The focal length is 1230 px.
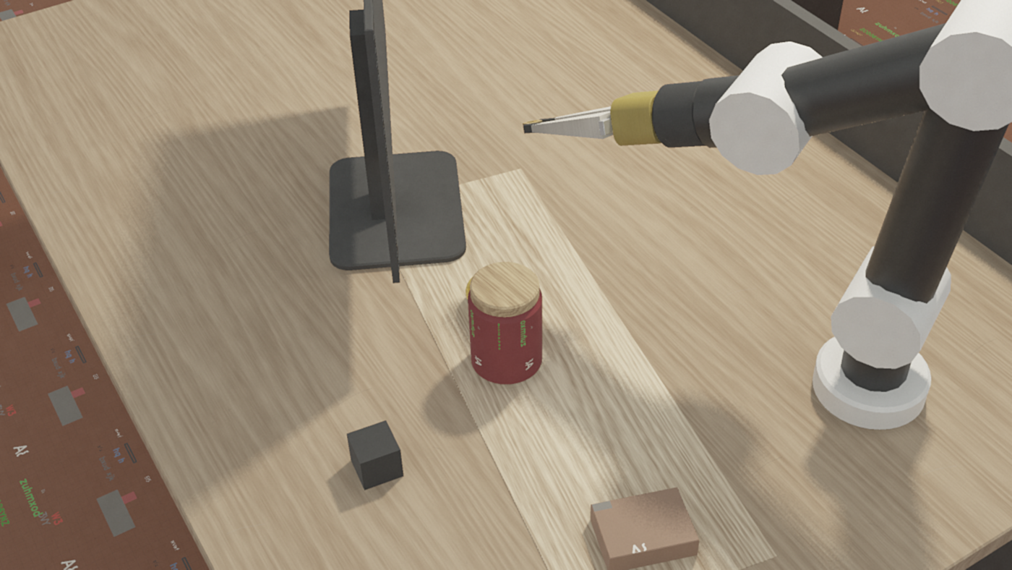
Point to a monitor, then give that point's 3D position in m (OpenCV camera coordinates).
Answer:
(414, 177), at (-0.121, -0.142, 1.629)

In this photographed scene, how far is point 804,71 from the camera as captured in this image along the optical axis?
45.28 inches

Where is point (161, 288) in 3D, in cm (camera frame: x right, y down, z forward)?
(-41.8, 0.5, 149.8)

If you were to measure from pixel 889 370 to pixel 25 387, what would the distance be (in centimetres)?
158.0

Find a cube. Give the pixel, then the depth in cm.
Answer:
(375,455), 124.9 cm

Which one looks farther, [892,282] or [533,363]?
[533,363]

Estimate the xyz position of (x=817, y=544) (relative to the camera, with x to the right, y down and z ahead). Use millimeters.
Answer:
(306, 254, 1212)

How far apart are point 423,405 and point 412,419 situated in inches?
0.88

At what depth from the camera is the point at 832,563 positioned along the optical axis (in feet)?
3.924

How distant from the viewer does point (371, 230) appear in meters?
1.553

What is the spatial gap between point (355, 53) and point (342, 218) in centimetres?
24.9

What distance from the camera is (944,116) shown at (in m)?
1.051

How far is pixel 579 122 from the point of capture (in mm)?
1307

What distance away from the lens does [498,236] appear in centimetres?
155.5

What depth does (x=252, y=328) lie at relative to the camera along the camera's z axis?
4.743 feet

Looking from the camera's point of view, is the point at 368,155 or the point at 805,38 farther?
the point at 805,38

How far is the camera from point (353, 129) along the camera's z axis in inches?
68.11

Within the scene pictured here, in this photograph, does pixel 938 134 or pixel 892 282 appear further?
pixel 892 282

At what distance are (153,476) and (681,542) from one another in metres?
1.172
